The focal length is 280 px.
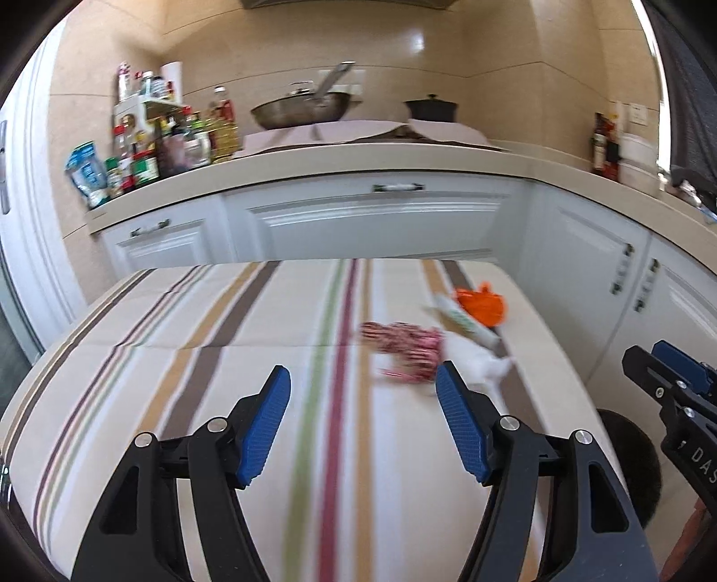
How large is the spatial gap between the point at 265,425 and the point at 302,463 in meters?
0.101

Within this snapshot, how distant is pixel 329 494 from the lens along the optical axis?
0.142 m

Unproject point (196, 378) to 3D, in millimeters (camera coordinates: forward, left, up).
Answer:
(223, 160, -76)

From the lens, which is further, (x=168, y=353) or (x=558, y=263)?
(x=558, y=263)

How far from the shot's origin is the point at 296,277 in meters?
0.392

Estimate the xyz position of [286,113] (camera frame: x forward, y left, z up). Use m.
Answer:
(0.605, 0.208, 0.515)

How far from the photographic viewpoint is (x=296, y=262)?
0.437 meters

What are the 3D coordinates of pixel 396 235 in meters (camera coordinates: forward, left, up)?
(0.648, -0.082, 0.158)

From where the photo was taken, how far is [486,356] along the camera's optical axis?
0.191 m

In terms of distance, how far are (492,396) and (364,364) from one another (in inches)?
4.57

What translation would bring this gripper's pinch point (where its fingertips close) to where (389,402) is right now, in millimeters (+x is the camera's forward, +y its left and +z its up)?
(74, -21, -45)

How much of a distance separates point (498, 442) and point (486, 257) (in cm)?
76.0

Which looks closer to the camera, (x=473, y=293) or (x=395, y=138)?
(x=473, y=293)

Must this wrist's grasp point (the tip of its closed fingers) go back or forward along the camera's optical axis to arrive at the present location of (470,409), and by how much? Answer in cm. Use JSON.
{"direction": "back", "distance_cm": 4.8}

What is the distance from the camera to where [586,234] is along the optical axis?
0.479 meters

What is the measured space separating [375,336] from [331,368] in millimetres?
52

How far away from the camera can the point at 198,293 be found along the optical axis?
0.365 metres

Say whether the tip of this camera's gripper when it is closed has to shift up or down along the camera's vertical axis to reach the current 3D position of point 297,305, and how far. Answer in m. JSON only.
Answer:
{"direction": "up", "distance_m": 0.028}

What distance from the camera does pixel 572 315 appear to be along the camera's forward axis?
568 mm

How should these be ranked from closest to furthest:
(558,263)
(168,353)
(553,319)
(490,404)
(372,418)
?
(490,404) → (372,418) → (168,353) → (558,263) → (553,319)

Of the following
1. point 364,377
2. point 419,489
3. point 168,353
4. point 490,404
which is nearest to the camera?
point 490,404

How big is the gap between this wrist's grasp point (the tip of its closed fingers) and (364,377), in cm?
10.2

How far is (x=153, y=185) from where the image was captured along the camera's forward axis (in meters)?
0.441

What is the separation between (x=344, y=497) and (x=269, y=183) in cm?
56.6

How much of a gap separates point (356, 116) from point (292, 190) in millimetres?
643

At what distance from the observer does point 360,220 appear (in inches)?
24.08

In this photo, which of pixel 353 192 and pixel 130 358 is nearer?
pixel 130 358
